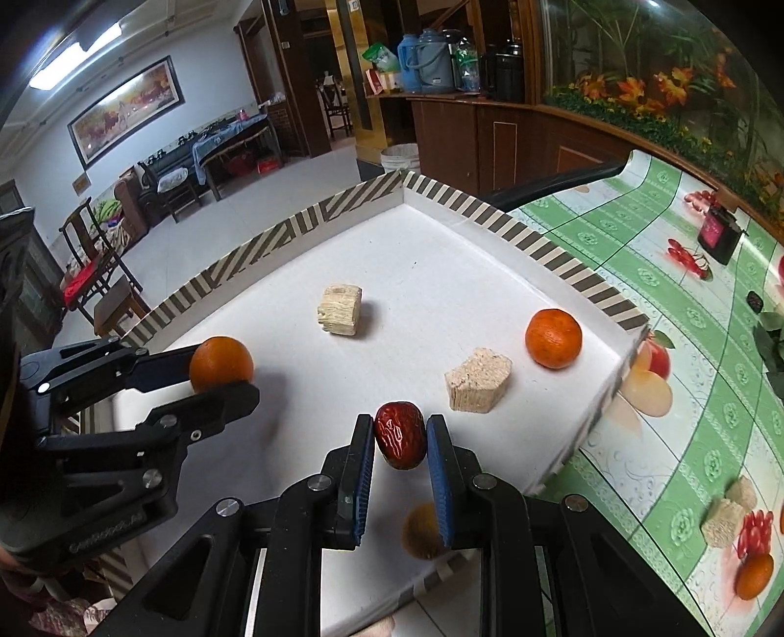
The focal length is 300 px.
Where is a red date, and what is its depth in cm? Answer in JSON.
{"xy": [399, 441], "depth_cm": 11.1}
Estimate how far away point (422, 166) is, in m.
1.435
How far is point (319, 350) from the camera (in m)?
0.175
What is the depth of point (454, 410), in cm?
14.7
